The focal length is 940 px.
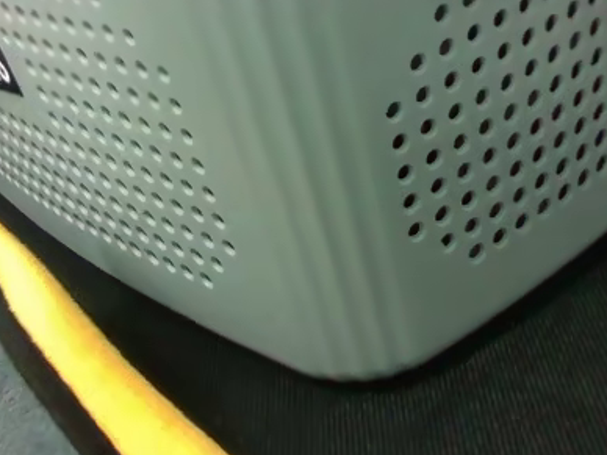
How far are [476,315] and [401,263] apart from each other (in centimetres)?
4.3

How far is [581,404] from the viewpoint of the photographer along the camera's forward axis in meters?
0.283

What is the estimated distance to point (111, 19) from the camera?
260 millimetres

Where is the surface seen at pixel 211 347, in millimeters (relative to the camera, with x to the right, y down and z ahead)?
(-33, 44, 347)

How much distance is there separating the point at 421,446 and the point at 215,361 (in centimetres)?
8.9

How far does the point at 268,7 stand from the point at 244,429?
143mm

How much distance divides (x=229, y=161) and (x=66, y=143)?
9.9 centimetres

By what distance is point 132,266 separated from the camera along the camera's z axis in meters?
0.361

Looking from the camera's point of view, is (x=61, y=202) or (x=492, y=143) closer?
(x=492, y=143)

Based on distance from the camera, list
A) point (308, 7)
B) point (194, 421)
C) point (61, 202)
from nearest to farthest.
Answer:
1. point (308, 7)
2. point (194, 421)
3. point (61, 202)

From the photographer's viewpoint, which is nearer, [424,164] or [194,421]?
[424,164]

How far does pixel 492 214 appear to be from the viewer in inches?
11.71

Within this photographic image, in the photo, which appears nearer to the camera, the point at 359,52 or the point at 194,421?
the point at 359,52

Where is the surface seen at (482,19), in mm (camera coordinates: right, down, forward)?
(49, -57, 258)

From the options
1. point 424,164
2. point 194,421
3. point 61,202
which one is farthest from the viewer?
point 61,202

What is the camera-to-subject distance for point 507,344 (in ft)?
1.025

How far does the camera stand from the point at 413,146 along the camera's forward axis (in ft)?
0.862

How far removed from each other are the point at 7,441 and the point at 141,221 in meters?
0.086

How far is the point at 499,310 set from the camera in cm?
31.5

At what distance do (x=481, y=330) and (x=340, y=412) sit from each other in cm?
5.7

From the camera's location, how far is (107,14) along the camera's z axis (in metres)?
0.260

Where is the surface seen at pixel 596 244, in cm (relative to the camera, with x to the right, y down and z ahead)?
(10.8, 0.6, 34.8)

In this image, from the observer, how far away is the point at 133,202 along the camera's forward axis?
32.3 centimetres
